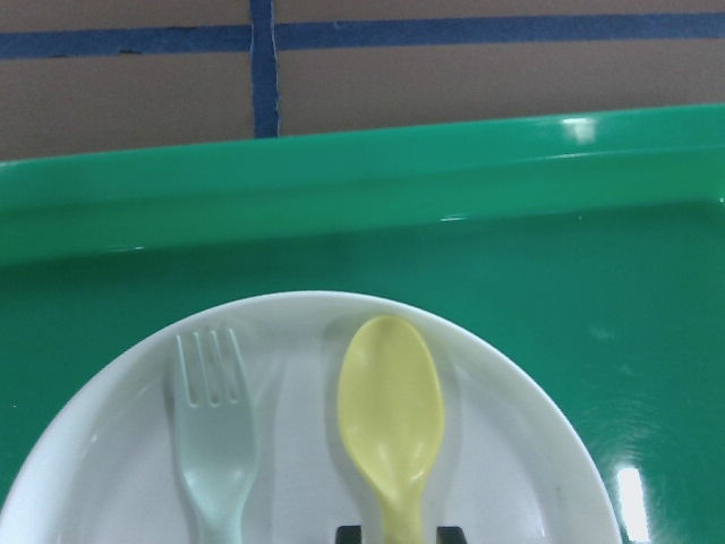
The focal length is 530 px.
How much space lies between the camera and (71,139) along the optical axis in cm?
18.3

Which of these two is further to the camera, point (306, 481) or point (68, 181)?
point (306, 481)

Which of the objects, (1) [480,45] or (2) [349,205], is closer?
(2) [349,205]

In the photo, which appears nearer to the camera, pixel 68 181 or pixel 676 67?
pixel 68 181

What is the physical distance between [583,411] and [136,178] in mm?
159

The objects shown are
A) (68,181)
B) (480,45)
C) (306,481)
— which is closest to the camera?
(68,181)

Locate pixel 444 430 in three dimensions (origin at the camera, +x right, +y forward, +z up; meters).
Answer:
(0.026, 0.167, -0.049)

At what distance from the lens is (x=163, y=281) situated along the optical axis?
17.4 cm

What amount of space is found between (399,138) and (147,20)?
0.108m

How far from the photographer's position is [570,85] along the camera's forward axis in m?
0.192

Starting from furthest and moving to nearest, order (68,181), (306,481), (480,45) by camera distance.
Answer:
1. (480,45)
2. (306,481)
3. (68,181)

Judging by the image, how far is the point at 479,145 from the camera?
14.7 centimetres

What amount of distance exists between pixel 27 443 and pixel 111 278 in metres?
0.059

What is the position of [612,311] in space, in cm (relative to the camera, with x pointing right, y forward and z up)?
(8.6, 18.2, -1.3)

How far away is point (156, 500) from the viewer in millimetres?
163

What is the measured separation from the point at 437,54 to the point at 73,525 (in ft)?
0.639

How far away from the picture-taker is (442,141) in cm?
14.7

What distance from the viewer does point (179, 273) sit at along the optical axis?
0.174 m

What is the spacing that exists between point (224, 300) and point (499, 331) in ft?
0.305

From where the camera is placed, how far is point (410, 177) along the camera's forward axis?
148 millimetres

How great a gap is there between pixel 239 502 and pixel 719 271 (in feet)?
0.591

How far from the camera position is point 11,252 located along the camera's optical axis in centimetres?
16.6

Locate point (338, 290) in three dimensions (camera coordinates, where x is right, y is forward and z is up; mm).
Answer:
(-8, 177, -6)
